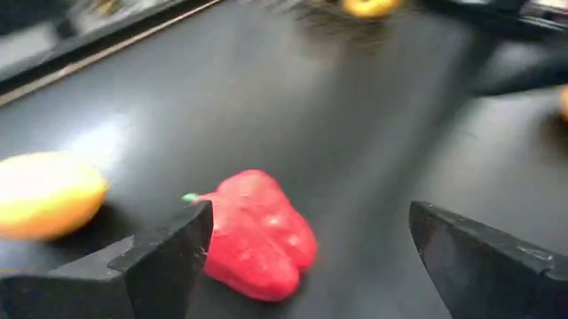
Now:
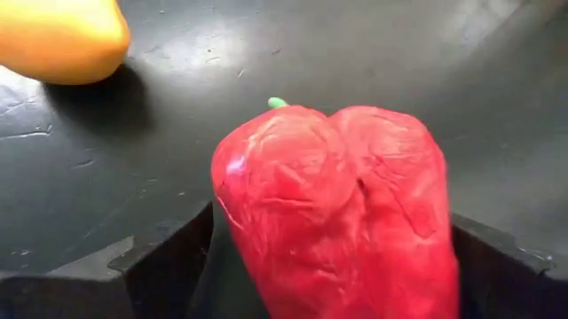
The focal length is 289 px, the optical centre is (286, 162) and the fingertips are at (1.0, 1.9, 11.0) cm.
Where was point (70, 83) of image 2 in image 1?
[71, 231]
